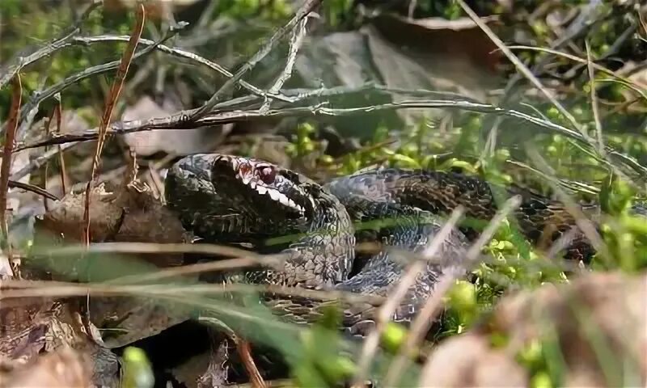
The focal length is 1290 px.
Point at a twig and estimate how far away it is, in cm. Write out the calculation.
Position in the image: (183, 56)
Opposite edges: (74, 38), (292, 99)
Size in pixels = sqrt((292 - 74)^2 + (99 - 38)^2) = 226 px
Physical size ≈ 4.8 cm
Depth = focal length * physical size / size in pixels = 1290 * 4.8 / 226 = 27.4 cm
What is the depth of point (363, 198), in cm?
31.0
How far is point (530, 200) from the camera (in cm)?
30.5
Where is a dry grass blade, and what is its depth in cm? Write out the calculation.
Position in the image: (594, 99)
Opposite edges: (587, 40), (602, 154)
Size in pixels = sqrt((602 - 587)^2 + (154 - 40)^2) = 115 px
Physical size ≈ 2.3 cm
Depth = focal length * physical size / size in pixels = 1290 * 2.3 / 115 = 25.8 cm
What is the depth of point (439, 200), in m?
0.315
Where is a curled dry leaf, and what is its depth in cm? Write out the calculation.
Position in the image: (120, 218)
Opposite edges: (50, 207), (189, 236)
Size in pixels = sqrt((189 - 50)^2 + (236 - 207)^2) = 142 px
Physical size ≈ 2.7 cm
Depth = focal length * physical size / size in pixels = 1290 * 2.7 / 142 = 24.5 cm
